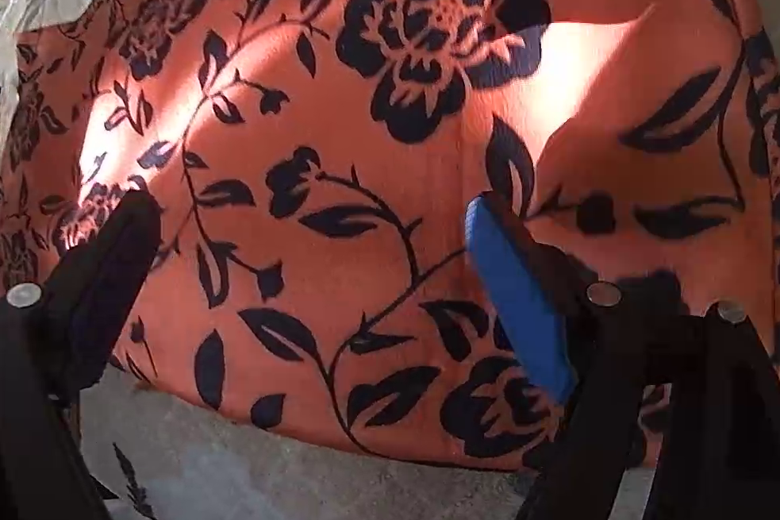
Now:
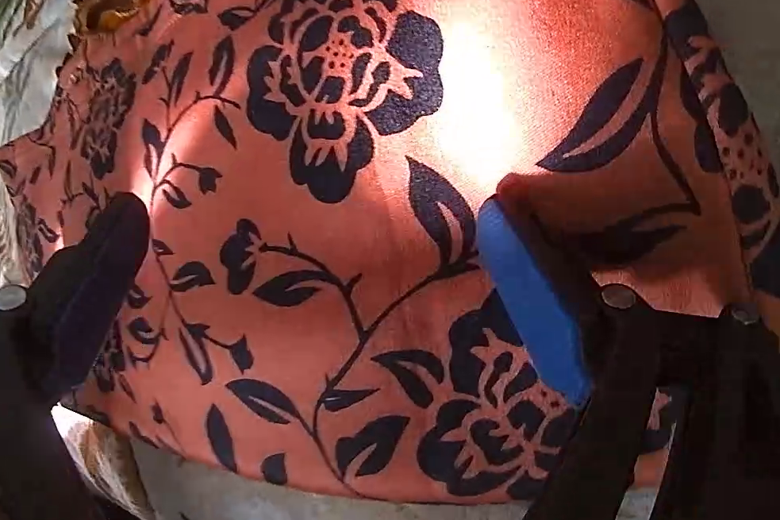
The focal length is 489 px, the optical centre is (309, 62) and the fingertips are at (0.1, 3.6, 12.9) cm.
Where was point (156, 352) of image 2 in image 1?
[161, 265]
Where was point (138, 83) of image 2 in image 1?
out of view
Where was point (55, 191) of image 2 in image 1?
[75, 84]
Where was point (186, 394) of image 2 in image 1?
[183, 315]
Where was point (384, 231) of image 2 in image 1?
[455, 180]
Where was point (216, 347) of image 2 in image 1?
[241, 269]
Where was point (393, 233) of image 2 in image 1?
[463, 183]
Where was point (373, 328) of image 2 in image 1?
[429, 273]
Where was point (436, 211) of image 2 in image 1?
[505, 169]
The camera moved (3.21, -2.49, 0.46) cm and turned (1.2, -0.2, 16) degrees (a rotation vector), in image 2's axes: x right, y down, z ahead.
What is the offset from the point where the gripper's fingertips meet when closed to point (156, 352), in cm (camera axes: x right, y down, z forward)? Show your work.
Match in image 1: (161, 265)
Lens distortion: too large to triangulate
Depth by eye ≈ 18.5 cm
Right of the camera ≈ -6.9 cm
Down from the camera ≈ 13.1 cm
From the fingertips = (right, down, depth) - fingertips = (-6.9, 13.1, 18.5) - (0.1, 3.6, 12.9) = (-7.0, 9.5, 5.6) cm
If I closed now, would that point be between the fingertips? no
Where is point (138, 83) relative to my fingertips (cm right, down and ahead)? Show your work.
Match in image 1: out of view, so can't triangulate
Depth by eye ≈ 24.6 cm
Right of the camera ≈ -9.0 cm
Down from the camera ≈ 1.1 cm
From the fingertips = (right, down, depth) - fingertips = (-9.0, 1.1, 24.6) - (0.1, 3.6, 12.9) = (-9.1, -2.5, 11.7) cm
If I closed now, would that point be between the fingertips? no
